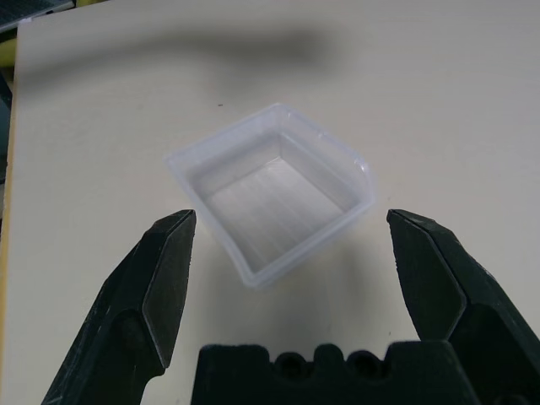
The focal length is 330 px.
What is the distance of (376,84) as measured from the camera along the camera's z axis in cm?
31.9

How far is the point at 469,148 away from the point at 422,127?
0.132 feet

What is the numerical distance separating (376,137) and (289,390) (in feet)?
0.817

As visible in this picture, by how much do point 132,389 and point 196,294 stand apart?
0.395 ft

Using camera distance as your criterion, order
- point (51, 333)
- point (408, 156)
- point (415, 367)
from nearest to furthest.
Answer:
point (415, 367) → point (51, 333) → point (408, 156)

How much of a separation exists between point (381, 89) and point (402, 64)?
0.052m

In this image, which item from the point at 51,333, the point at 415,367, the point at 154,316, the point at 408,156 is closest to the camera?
the point at 415,367

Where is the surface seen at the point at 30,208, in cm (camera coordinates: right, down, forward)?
(-17.0, 0.5, 24.0)

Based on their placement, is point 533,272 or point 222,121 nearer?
point 533,272

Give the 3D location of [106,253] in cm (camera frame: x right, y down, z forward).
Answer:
(-10.1, 3.3, 21.3)

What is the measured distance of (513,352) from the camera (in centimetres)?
6.9

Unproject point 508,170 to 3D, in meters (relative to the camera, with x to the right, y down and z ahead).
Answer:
(0.180, -0.023, 0.240)

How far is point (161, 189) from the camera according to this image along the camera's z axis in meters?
0.250

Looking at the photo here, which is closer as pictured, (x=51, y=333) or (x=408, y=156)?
(x=51, y=333)

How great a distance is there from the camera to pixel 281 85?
32.8 cm

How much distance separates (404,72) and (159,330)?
13.31 inches

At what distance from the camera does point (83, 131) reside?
30.5 centimetres

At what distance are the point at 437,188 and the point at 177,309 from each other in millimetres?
205

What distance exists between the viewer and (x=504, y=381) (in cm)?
7.1

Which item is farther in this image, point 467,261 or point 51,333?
point 51,333

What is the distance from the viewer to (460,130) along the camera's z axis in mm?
272

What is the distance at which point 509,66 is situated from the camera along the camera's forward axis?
1.067 ft

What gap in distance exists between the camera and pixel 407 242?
0.111 m
